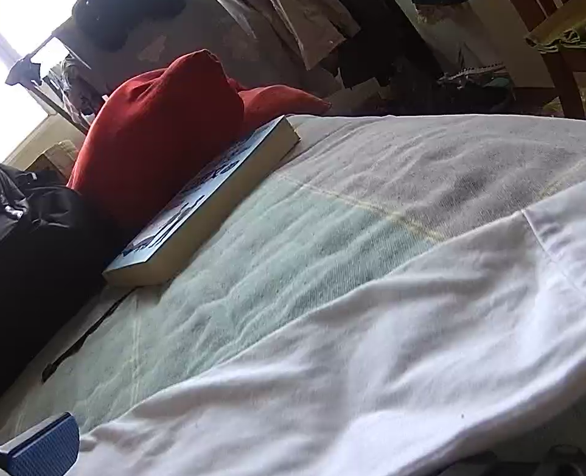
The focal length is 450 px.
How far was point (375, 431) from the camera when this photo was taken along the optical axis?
0.130 metres

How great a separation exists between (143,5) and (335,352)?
1646 mm

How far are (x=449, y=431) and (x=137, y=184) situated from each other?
0.653 m

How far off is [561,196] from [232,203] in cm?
35.8

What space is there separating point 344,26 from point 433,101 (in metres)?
0.458

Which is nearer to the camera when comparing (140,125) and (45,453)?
(45,453)

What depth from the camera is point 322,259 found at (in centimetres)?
25.2

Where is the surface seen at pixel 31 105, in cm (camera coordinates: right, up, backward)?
(-137.7, 78.9, -212.3)

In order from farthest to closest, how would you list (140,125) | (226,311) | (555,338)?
1. (140,125)
2. (226,311)
3. (555,338)

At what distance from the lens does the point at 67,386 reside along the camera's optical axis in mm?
347

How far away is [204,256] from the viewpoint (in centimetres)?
40.2

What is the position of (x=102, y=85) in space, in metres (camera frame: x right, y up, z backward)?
(-0.657, 0.574, -1.476)

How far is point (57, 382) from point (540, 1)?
3.075ft

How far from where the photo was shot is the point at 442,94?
1.681 meters

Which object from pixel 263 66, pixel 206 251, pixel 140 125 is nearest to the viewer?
pixel 206 251

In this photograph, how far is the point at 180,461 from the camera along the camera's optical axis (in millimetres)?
175

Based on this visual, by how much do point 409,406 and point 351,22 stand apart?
1627mm

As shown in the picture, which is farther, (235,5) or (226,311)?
(235,5)

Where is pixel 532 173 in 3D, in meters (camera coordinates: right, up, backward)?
(0.121, 0.036, -0.206)

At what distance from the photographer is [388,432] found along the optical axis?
126 mm

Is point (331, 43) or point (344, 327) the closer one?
point (344, 327)

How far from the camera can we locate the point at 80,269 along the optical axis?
54.2 centimetres

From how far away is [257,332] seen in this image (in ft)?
0.759
